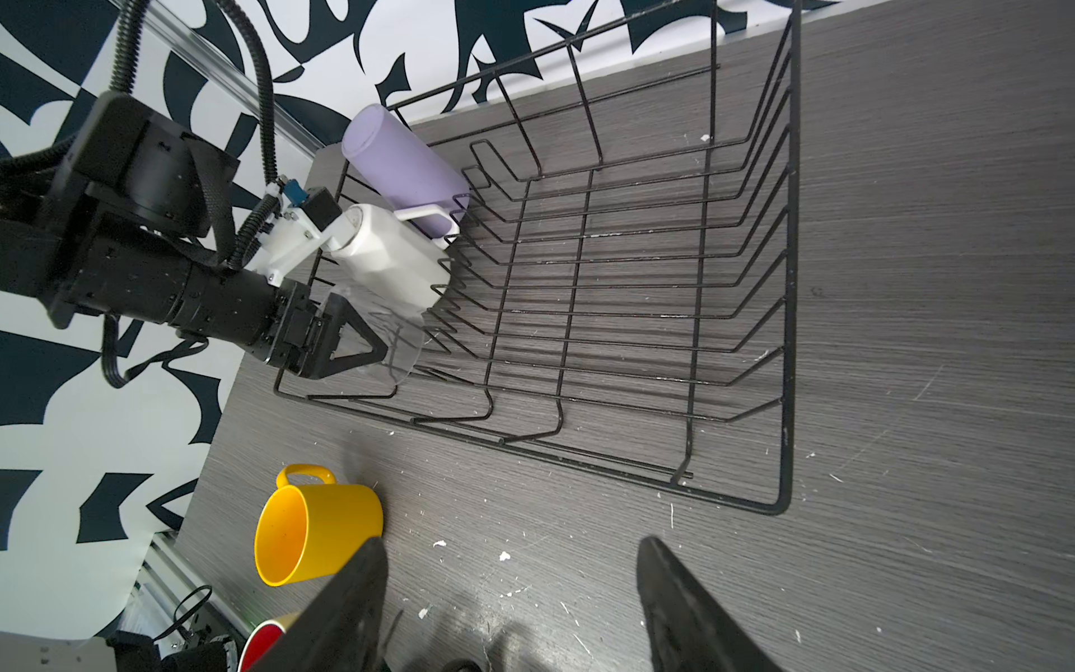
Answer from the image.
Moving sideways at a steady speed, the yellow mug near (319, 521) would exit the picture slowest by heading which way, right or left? right
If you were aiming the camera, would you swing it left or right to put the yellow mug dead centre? left
